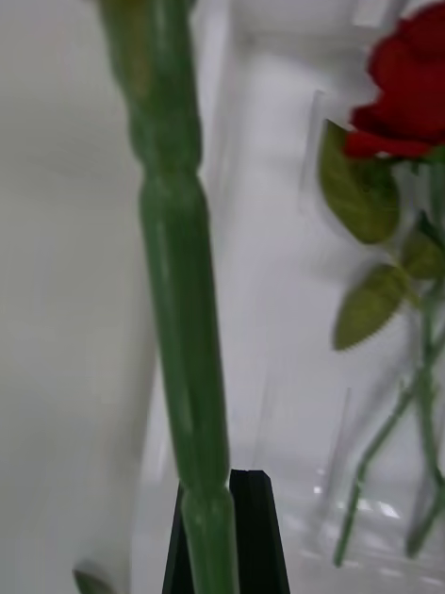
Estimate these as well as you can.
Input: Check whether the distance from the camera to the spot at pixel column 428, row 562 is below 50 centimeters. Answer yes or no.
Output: yes
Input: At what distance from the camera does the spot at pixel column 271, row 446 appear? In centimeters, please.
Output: around 24.1 centimeters
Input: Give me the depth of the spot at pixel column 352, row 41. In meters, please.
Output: around 0.213 meters
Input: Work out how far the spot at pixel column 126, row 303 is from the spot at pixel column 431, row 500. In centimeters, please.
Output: around 23.4 centimeters
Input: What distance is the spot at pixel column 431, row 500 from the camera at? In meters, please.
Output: around 0.232 meters
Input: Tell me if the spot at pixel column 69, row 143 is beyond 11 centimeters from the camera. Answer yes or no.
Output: yes
